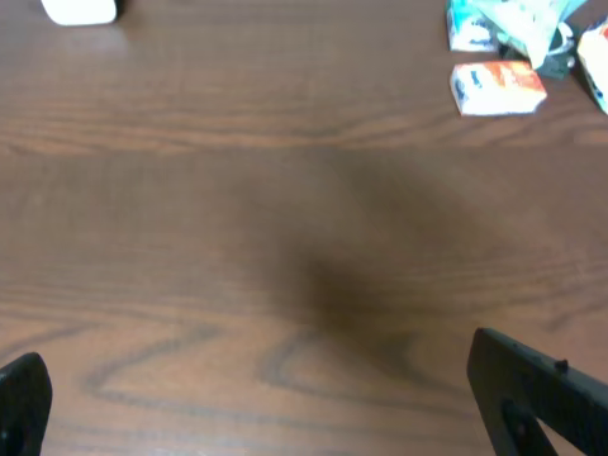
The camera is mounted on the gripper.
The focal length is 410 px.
Prompt: i wonder if the packet seen at x=498, y=89 is wider than 1.4 inches
Return a boolean.
Response: true

Prompt: depth of the packet seen at x=498, y=89
Measure in inches. Number only.
Response: 15.3

